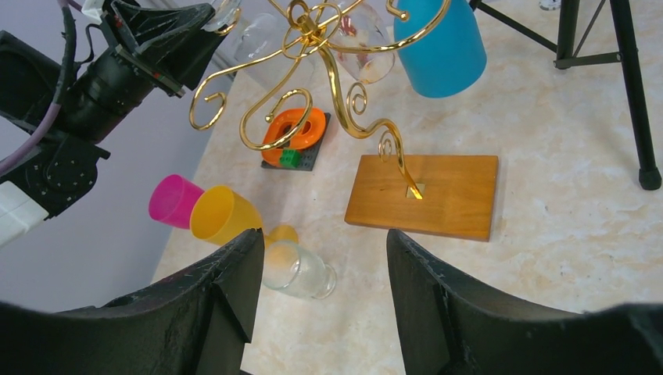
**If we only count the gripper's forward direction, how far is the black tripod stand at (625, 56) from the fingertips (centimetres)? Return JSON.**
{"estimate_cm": 22.5}

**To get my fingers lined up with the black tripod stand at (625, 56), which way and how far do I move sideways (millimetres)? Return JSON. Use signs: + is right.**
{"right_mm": 288}

